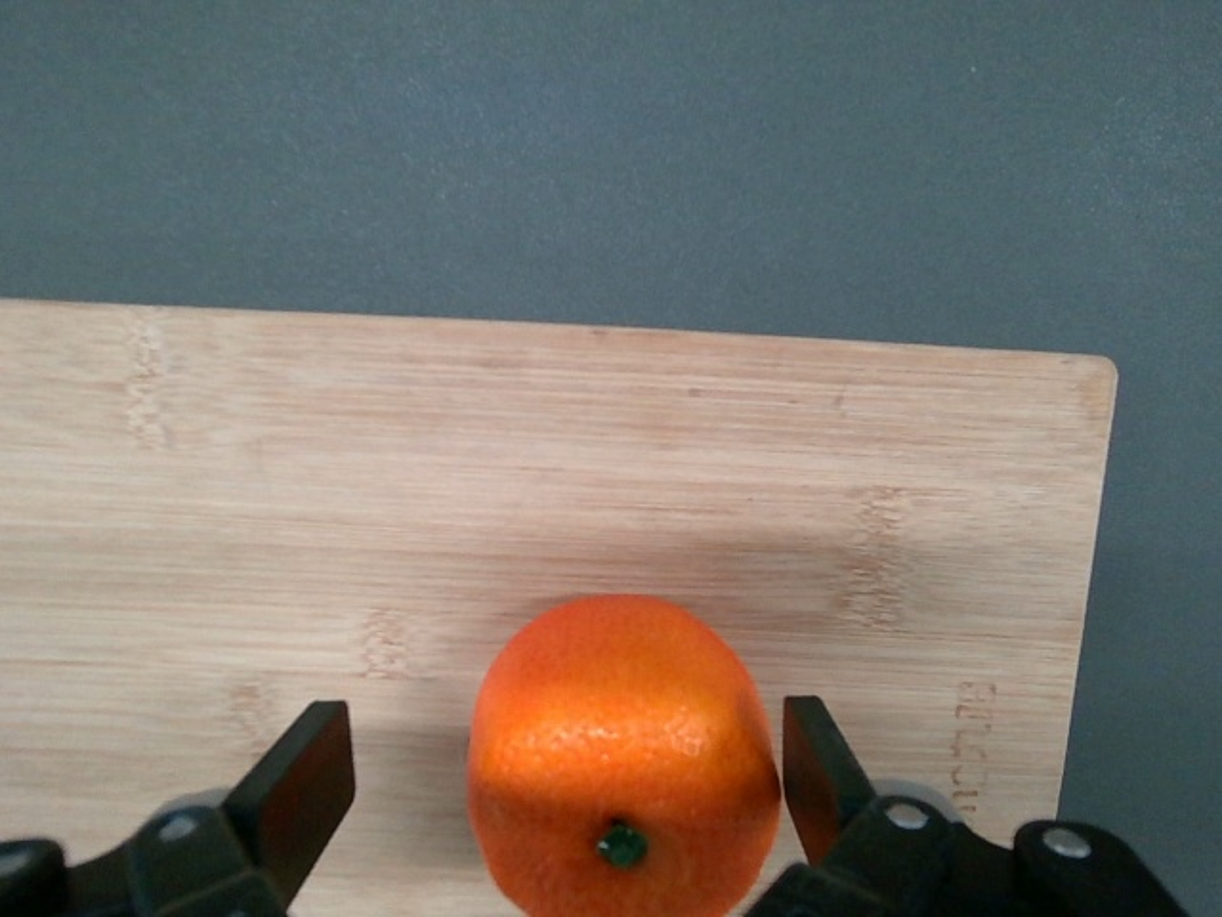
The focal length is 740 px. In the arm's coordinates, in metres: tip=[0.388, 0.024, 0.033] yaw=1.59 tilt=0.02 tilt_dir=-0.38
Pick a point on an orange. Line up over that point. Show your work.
Orange: at (625, 788)
Where the gripper would land: (570, 746)
Error right in the picture ~ 0.012 m
Error up in the picture ~ 0.008 m (measured parallel to the ground, though from here the point appears below the landing spot)
Picture right, in the arm's axes = (cos(yaw), sin(yaw)) = (cos(1.59), sin(1.59)) = (-0.019, 1.000)
Picture up, in the arm's axes = (-sin(yaw), cos(yaw)) = (-1.000, -0.019)
Move = error right * picture right + error up * picture up = 0.012 * (-0.019, 1.000) + 0.008 * (-1.000, -0.019) = (-0.008, 0.012) m
Goal = tip + move = (0.388, 0.024) + (-0.008, 0.012) = (0.380, 0.036) m
Distance to move = sqrt((-0.008)**2 + 0.012**2) = 0.014 m
Lined up already (within 0.02 m)? 0.014 < 0.02, so yes
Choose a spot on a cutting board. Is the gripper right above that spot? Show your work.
Cutting board: at (270, 511)
Where the gripper would land: (570, 746)
Error right in the picture ~ -0.075 m
Error up in the picture ~ 0.050 m
Picture right, in the arm's axes = (cos(yaw), sin(yaw)) = (cos(1.59), sin(1.59)) = (-0.019, 1.000)
Picture up, in the arm's axes = (-sin(yaw), cos(yaw)) = (-1.000, -0.019)
Move = error right * picture right + error up * picture up = -0.075 * (-0.019, 1.000) + 0.050 * (-1.000, -0.019) = (-0.049, -0.076) m
Goal = tip + move = (0.388, 0.024) + (-0.049, -0.076) = (0.339, -0.052) m
Distance to move = sqrt((-0.049)**2 + (-0.076)**2) = 0.090 m
Lined up (within 0.02 m)? 0.090 >= 0.02, so no
